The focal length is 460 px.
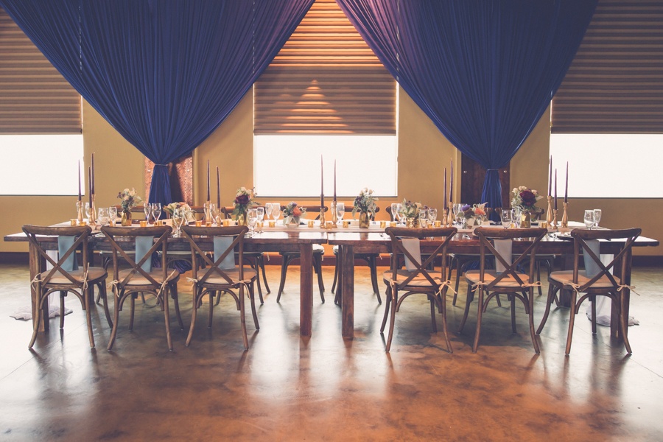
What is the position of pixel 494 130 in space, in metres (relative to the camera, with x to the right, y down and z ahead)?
(2.00, -1.12, 5.61)

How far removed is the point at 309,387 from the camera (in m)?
2.55

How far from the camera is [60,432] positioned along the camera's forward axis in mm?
2096

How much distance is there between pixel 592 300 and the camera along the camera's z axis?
137 inches

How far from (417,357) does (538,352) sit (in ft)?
2.71

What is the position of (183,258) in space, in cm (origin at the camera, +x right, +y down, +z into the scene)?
(-140, 36, 430)

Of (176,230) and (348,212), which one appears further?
(348,212)

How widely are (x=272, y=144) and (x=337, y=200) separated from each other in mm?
1138

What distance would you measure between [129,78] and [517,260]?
4.96 metres

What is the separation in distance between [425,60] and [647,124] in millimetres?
2965

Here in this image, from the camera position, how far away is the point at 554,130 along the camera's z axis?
5824 millimetres

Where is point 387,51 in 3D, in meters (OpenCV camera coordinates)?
(0.68, -2.07, 5.58)

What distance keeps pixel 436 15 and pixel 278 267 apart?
3.68 meters

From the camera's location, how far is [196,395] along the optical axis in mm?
2441

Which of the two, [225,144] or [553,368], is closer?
[553,368]

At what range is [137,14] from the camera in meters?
5.55

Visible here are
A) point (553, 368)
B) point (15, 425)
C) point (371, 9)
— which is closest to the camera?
point (15, 425)

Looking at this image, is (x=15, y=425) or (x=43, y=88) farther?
(x=43, y=88)

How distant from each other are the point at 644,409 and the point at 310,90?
15.7ft

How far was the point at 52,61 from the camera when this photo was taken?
18.1 ft

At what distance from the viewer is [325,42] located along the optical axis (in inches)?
229

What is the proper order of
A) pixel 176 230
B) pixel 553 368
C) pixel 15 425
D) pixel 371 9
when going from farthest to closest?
pixel 371 9 > pixel 176 230 > pixel 553 368 > pixel 15 425

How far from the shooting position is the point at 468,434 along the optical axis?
6.88ft
